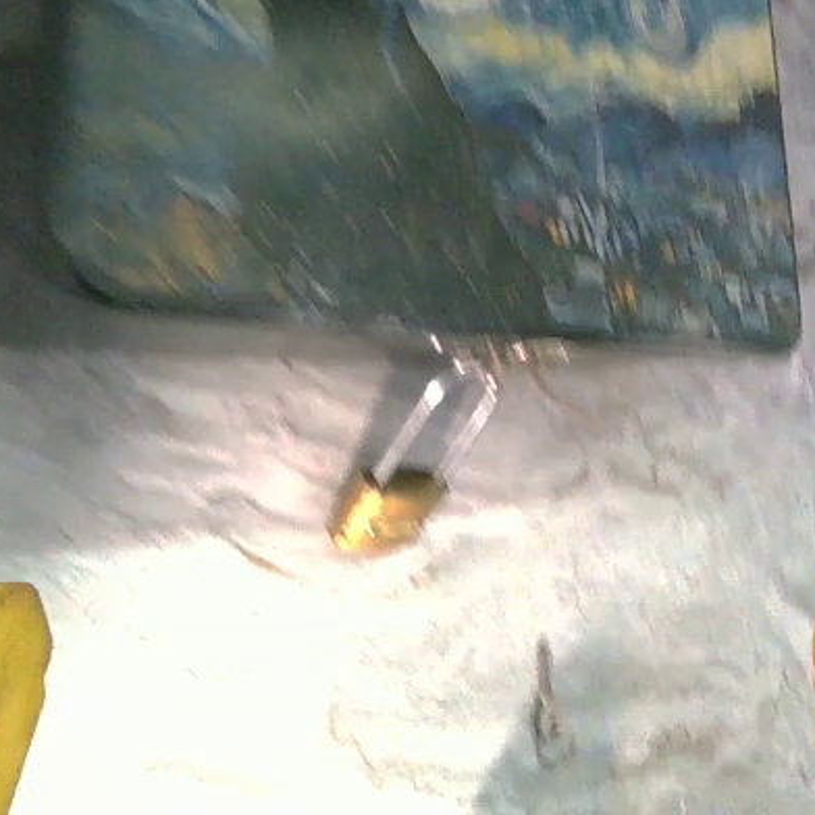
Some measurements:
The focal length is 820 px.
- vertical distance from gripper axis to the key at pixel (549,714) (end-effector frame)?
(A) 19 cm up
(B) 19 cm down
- (B) 19 cm down
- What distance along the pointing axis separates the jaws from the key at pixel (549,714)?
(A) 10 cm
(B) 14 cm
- (B) 14 cm
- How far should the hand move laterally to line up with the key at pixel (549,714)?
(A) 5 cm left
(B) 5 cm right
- (B) 5 cm right
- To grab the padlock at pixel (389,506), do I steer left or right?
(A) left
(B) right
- (A) left
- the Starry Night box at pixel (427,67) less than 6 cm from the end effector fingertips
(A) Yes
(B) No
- (B) No
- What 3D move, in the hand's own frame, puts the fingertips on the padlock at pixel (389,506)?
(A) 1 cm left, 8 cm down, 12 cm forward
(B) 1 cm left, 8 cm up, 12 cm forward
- (A) 1 cm left, 8 cm down, 12 cm forward
